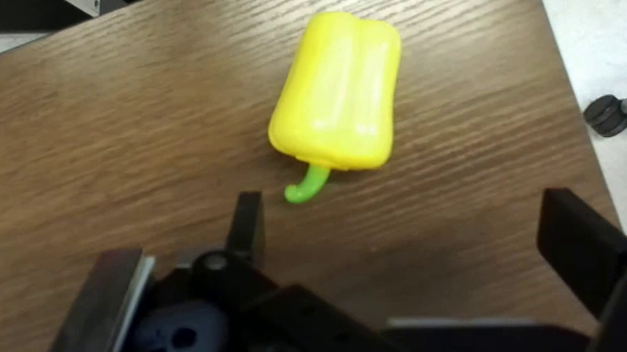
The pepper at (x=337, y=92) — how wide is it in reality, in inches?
1.8 inches
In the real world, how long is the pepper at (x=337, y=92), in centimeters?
6.9 centimeters
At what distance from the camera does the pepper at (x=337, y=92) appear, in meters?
0.194 meters
